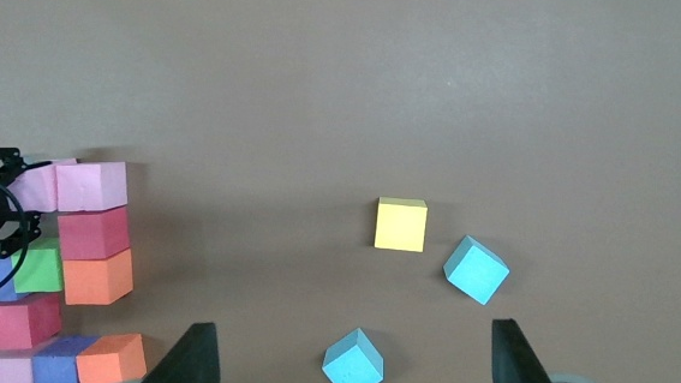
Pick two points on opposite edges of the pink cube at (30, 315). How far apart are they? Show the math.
True span ≈ 7.0 cm
Edge pixels: (30, 294), (30, 347)
Span in pixels = 347 - 294 = 53 px
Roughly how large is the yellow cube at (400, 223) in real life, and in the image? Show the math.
True span ≈ 6.4 cm
Edge pixels: (398, 248), (403, 199)
Span in pixels = sqrt((403 - 398)^2 + (248 - 199)^2) = 49 px
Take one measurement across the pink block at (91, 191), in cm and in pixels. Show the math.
True span ≈ 6.1 cm
Edge pixels: (90, 163), (92, 210)
Span in pixels = sqrt((92 - 90)^2 + (210 - 163)^2) = 47 px
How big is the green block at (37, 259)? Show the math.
True span ≈ 6.7 cm
Edge pixels: (36, 241), (39, 291)
Span in pixels = sqrt((39 - 36)^2 + (291 - 241)^2) = 50 px
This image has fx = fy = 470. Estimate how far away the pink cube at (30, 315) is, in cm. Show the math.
Distance from the camera = focal length * true span / span in pixels = 470 * 7.0 / 53 = 62.1 cm
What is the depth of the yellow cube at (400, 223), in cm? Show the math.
Distance from the camera = focal length * true span / span in pixels = 470 * 6.4 / 49 = 61.4 cm
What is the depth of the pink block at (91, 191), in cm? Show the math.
Distance from the camera = focal length * true span / span in pixels = 470 * 6.1 / 47 = 61.0 cm
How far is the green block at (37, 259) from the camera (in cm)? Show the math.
Distance from the camera = focal length * true span / span in pixels = 470 * 6.7 / 50 = 63.0 cm
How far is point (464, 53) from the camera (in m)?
0.646
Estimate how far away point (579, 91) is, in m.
0.647
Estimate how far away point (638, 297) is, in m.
0.668
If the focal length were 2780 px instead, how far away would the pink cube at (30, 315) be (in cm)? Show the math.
Distance from the camera = focal length * true span / span in pixels = 2780 * 7.0 / 53 = 367.2 cm
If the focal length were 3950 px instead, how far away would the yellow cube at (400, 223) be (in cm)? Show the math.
Distance from the camera = focal length * true span / span in pixels = 3950 * 6.4 / 49 = 515.9 cm
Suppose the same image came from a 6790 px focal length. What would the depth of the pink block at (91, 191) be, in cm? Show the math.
Distance from the camera = focal length * true span / span in pixels = 6790 * 6.1 / 47 = 881.3 cm
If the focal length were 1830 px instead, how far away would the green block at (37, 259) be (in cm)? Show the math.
Distance from the camera = focal length * true span / span in pixels = 1830 * 6.7 / 50 = 245.2 cm
